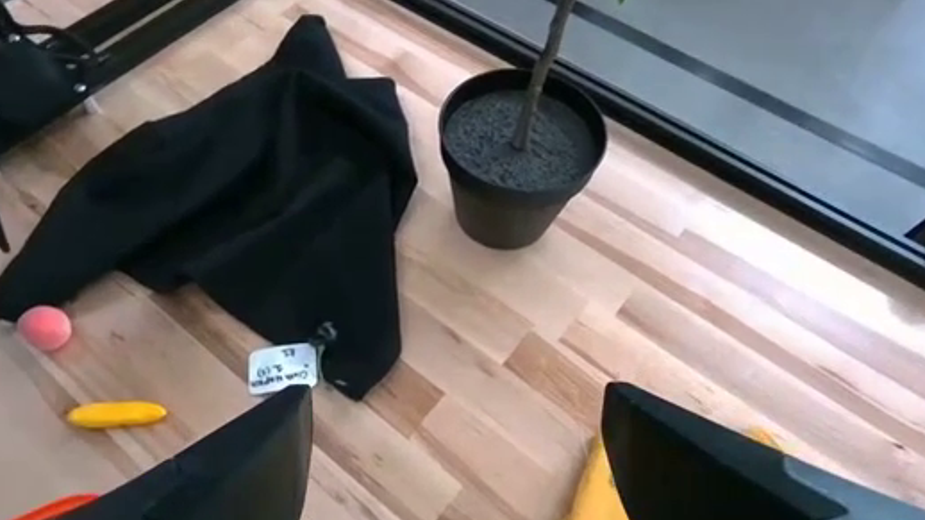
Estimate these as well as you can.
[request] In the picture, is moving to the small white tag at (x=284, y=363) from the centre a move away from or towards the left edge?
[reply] towards
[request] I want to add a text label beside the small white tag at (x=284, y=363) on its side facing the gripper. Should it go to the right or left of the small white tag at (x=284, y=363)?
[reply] right
